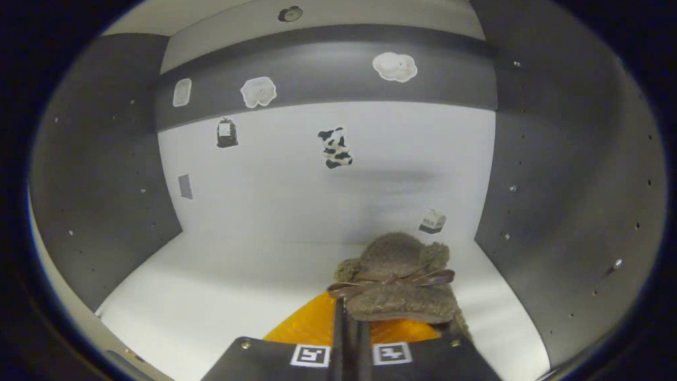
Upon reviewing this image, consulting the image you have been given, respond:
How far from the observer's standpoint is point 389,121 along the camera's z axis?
8.87 inches

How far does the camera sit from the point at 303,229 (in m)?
0.29

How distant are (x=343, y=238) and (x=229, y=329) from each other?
201mm

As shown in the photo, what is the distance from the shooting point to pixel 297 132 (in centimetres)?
24.0

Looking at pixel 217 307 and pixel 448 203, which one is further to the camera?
pixel 448 203

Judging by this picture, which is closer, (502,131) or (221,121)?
(502,131)

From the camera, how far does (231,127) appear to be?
24.2cm

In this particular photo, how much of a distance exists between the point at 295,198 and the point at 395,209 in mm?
130

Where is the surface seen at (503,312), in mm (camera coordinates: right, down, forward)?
(176, 148, 143)

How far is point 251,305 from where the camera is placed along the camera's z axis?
7.59 inches

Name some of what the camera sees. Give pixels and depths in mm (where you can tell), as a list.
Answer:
- fuzzy brown shoe (399, 279): 116 mm
- white shelf (215, 293): 202 mm
- shoe cabinet (542, 173)

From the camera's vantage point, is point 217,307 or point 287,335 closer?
point 287,335

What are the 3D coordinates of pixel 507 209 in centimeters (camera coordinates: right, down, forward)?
(20.1, 2.3, 19.8)

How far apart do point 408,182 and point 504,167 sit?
127mm

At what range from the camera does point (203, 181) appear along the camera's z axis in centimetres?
27.8

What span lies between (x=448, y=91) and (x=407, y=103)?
54 millimetres

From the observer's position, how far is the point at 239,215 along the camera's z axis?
29.3 centimetres

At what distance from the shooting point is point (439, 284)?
0.11m
